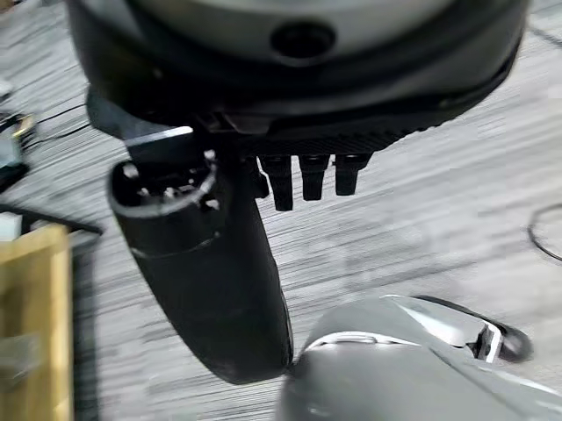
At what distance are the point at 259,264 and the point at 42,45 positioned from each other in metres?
1.78

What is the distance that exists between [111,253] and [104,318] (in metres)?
0.18

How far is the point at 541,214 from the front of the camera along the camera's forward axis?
0.52 metres

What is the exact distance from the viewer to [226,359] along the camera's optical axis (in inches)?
3.09

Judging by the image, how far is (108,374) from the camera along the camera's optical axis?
69.2 cm

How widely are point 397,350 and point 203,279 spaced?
120 mm

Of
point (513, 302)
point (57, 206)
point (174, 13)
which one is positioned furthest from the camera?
point (57, 206)

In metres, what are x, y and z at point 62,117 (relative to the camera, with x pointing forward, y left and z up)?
(1.011, 0.836, 0.391)

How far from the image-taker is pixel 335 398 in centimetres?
10.9

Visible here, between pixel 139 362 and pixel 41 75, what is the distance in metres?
1.29

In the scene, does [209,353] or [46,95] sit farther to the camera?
[46,95]

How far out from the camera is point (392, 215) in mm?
599

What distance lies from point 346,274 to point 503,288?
29.6 centimetres

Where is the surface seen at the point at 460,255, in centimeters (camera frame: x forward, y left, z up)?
(54.5, -36.8, -7.5)

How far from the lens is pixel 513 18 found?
1.52 inches

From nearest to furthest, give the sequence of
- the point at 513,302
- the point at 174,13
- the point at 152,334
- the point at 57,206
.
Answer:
the point at 174,13
the point at 513,302
the point at 152,334
the point at 57,206

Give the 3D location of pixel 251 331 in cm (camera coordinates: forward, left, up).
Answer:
(7.4, 0.8, -3.2)

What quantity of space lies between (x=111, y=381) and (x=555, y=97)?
124.3cm

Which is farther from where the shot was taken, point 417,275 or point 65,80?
point 65,80

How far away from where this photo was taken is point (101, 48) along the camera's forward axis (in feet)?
0.14

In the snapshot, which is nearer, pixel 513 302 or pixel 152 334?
pixel 513 302

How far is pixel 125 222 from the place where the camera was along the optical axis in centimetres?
5.4

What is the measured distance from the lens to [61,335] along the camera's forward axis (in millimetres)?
644
